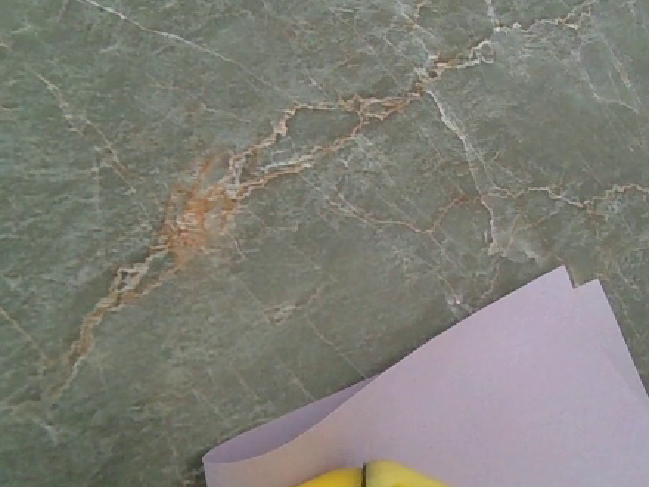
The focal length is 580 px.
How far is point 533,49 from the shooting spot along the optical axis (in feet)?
0.496

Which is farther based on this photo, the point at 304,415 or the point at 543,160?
the point at 543,160

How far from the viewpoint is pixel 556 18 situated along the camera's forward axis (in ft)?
0.524

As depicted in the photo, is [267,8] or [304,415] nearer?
[304,415]

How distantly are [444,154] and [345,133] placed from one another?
0.024m

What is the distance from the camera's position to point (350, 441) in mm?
97

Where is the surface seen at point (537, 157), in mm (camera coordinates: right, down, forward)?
(52, -21, 138)

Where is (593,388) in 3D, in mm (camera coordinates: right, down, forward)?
(60, 32, 122)

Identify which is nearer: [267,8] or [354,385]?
[354,385]

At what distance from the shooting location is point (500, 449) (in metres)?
0.109

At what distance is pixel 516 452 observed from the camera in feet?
0.361

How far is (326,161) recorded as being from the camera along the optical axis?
0.114 m

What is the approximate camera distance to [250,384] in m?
0.094

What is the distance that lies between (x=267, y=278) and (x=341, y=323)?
0.016 metres

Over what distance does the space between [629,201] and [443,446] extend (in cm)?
8.7

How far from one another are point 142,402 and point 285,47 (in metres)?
0.073

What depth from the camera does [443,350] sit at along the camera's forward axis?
110 mm

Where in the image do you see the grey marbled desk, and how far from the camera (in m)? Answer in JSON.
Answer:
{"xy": [168, 102], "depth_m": 0.106}
